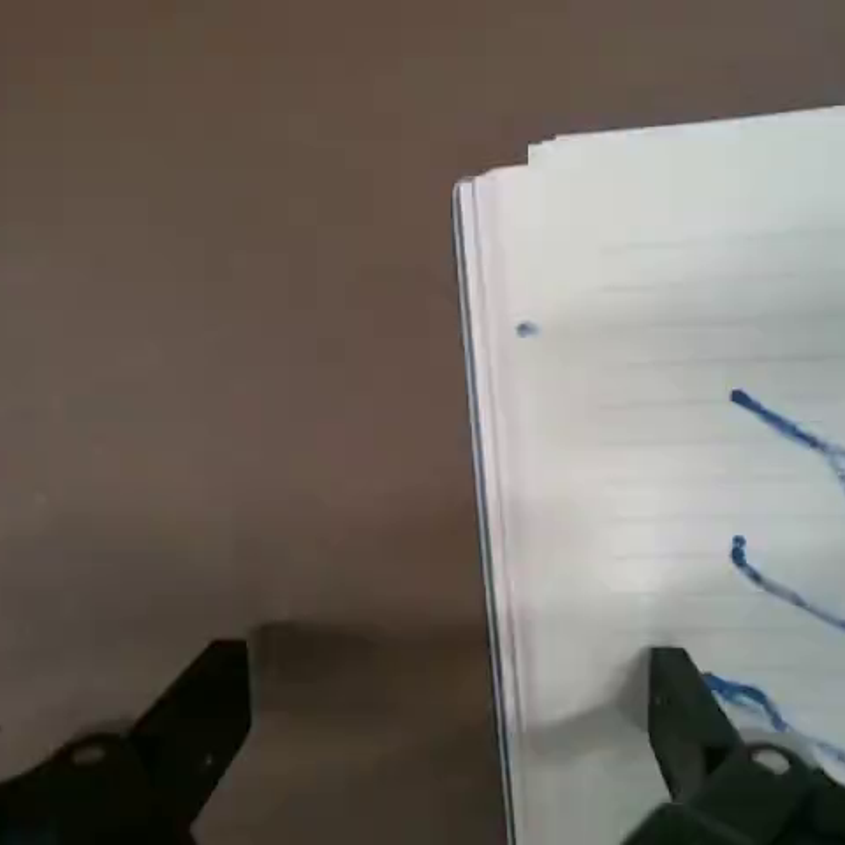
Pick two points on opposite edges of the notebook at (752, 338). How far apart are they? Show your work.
True size ≈ 12.2 cm
Endpoints: (751, 118), (754, 729)
Size in pixels = √((754 - 751)² + (729 - 118)²) = 611 px
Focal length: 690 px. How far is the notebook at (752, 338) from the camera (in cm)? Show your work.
Depth = focal length × true size / size in pixels = 690 × 12.2 / 611 = 13.8 cm
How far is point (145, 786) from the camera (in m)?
0.09
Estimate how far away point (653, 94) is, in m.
0.14
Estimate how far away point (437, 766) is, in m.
0.15
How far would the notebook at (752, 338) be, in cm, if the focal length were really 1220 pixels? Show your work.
Depth = focal length × true size / size in pixels = 1220 × 12.2 / 611 = 24.4 cm
